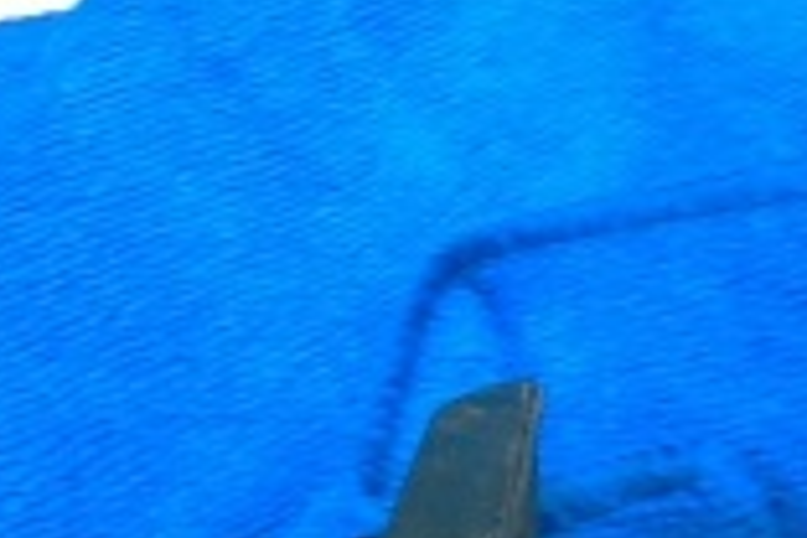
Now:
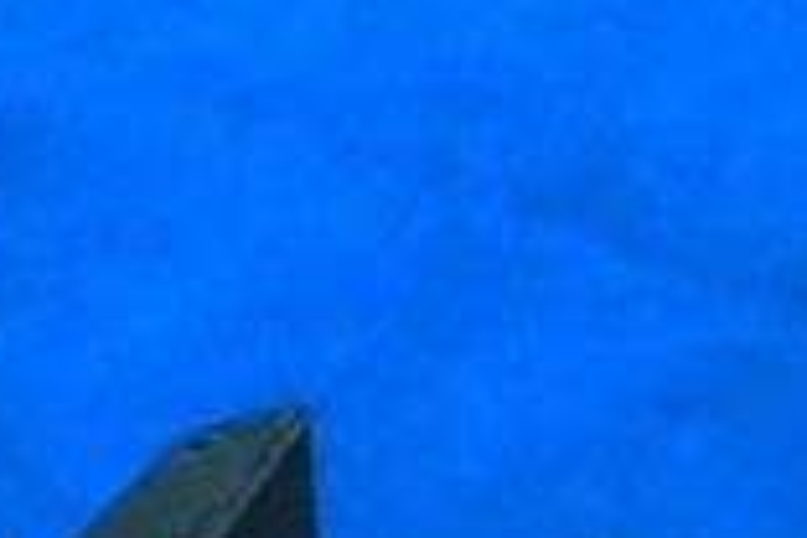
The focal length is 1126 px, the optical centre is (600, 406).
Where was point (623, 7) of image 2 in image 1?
out of view
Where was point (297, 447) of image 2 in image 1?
on the gripper
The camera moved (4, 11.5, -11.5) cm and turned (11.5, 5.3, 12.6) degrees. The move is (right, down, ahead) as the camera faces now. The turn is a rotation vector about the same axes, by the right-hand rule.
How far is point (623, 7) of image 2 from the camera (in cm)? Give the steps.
Same point in image 1: out of view, so can't triangulate
Depth ≈ 23.7 cm
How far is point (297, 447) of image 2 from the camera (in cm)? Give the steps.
Same point in image 1: it moves with the camera, so can't triangulate
Depth ≈ 9.3 cm
